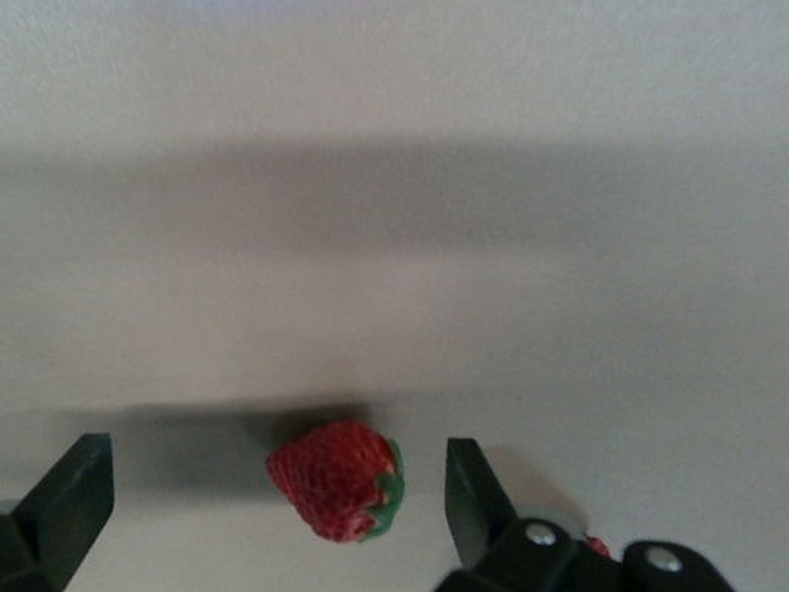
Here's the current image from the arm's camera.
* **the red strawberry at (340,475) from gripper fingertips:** 0.7 inches
